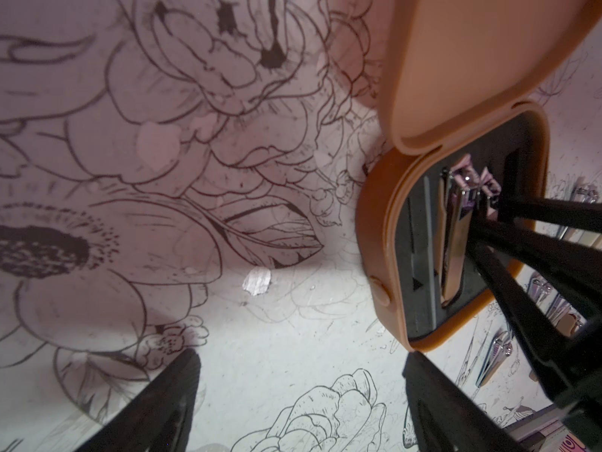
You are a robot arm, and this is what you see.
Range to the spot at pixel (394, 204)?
97 millimeters.
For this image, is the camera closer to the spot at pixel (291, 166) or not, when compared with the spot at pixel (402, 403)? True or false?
True.
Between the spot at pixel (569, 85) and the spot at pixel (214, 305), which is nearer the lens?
The spot at pixel (214, 305).
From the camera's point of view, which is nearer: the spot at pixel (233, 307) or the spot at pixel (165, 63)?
The spot at pixel (165, 63).
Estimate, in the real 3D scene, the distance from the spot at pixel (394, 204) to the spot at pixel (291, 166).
42 millimeters.
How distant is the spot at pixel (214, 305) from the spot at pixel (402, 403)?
169 millimeters.
